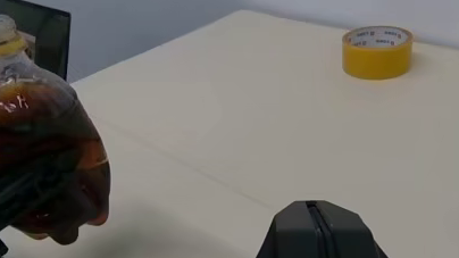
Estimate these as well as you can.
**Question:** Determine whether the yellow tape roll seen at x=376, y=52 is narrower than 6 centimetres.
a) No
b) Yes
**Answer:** a

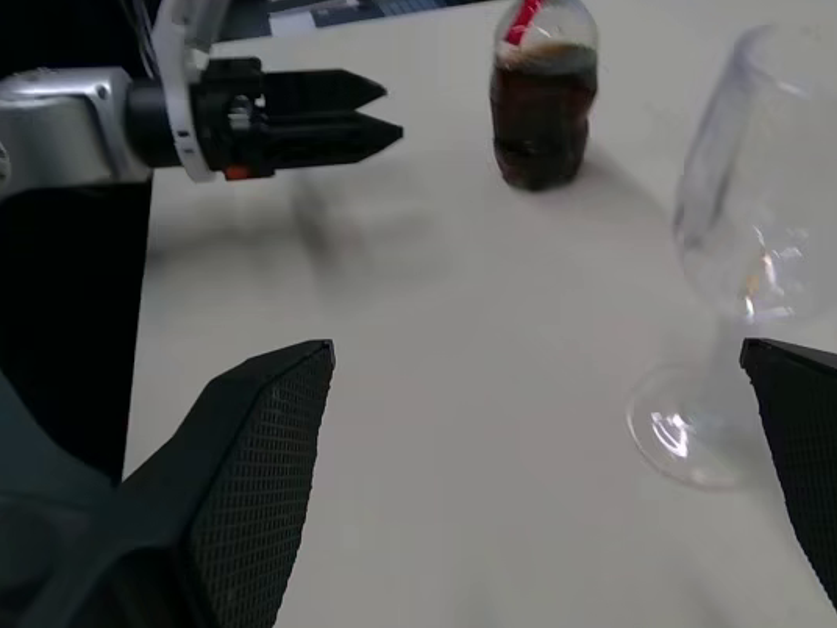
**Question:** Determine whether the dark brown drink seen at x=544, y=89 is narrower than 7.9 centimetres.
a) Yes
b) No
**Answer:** a

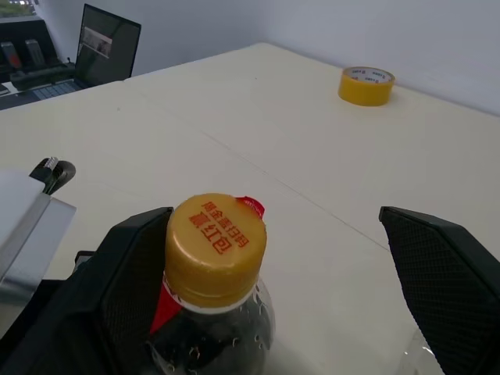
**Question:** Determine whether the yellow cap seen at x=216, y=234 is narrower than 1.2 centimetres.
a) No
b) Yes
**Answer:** a

